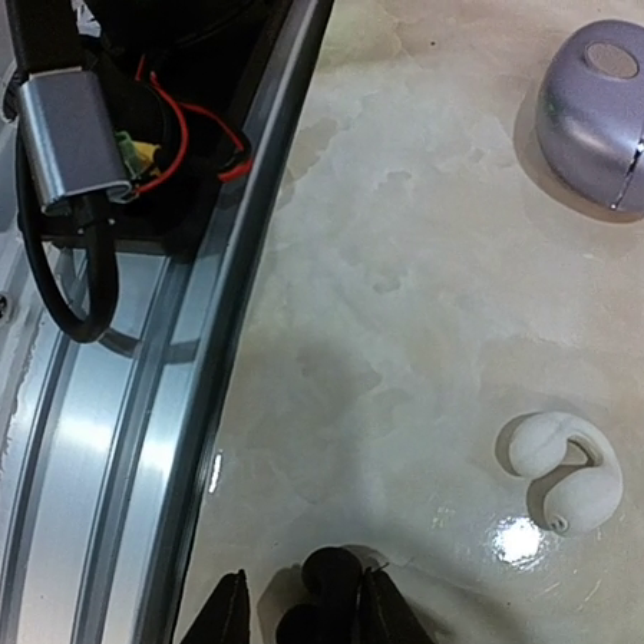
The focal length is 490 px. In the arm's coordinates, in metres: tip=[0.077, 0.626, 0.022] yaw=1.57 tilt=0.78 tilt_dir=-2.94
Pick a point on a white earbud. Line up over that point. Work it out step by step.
White earbud: pixel (584, 501)
Spot straight below the gripper: (307, 590)
Offset right in the picture ~ 0.059 m
Offset up in the picture ~ 0.015 m
Picture right, in the arm's axes = (cos(yaw), sin(yaw)) = (cos(1.57), sin(1.57)) = (0.001, 1.000)
Picture up, in the arm's axes = (-sin(yaw), cos(yaw)) = (-1.000, 0.001)
Move = offset right * picture right + offset up * picture up = 0.059 * (0.001, 1.000) + 0.015 * (-1.000, 0.001) = (-0.015, 0.059) m
New position = tip + move = (0.077, 0.626) + (-0.015, 0.059) = (0.062, 0.685) m
Length of the move = sqrt((-0.015)**2 + 0.059**2) = 0.061 m
Lined up before the move (within 0.02 m)? 0.061 >= 0.02, so no
